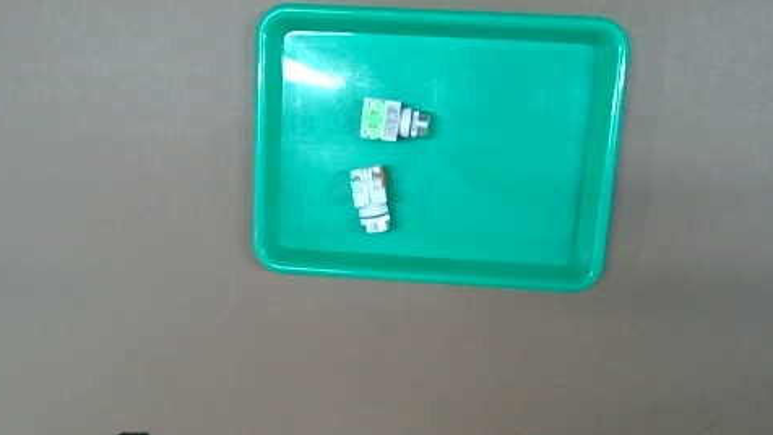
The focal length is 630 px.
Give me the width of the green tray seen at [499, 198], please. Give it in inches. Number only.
13
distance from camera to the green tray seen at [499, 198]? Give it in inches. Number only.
24
